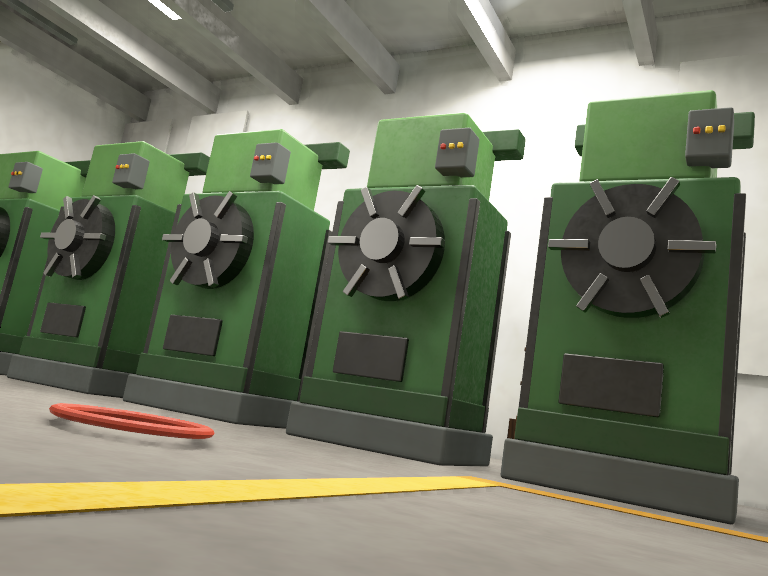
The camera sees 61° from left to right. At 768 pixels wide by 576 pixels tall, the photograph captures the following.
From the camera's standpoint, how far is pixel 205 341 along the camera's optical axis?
492.1 cm

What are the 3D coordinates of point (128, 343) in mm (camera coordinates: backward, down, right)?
(-5775, 492, -2264)

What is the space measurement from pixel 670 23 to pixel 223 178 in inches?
174.24

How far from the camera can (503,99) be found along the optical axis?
6847mm

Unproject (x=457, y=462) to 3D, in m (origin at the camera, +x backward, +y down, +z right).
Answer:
(-3.984, 1.067, 0.449)

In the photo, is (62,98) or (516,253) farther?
(62,98)

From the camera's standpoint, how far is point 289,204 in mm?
5065

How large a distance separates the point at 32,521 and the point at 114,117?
963.8 cm

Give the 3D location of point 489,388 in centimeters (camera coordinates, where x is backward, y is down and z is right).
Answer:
(-452.2, 69.7, 73.2)

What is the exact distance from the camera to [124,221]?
18.897 ft

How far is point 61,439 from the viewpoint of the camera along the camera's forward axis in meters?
2.089

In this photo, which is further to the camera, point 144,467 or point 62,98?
point 62,98

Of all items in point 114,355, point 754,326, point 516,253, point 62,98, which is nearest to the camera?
point 754,326

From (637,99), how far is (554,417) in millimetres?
1936

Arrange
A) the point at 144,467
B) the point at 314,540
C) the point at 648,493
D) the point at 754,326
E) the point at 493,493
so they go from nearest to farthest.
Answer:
the point at 314,540 → the point at 144,467 → the point at 493,493 → the point at 648,493 → the point at 754,326

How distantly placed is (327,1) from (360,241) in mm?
3258

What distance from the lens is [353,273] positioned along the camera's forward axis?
4.297 m

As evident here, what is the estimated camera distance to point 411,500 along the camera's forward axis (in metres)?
2.015

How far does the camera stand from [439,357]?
401.3 centimetres

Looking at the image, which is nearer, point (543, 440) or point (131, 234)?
point (543, 440)

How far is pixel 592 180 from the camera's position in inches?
152.72

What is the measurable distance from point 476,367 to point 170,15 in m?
5.722

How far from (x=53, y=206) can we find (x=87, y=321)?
1976 millimetres
